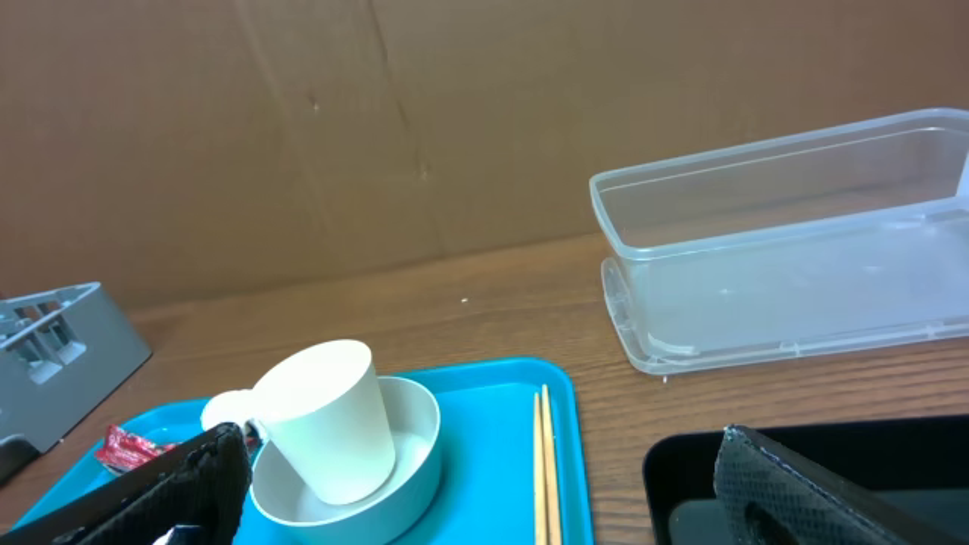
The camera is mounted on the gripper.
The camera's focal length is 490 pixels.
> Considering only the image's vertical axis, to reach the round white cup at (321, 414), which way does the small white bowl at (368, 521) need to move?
up
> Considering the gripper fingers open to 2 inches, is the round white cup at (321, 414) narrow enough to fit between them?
No
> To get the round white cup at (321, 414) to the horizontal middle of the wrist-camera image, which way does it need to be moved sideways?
right
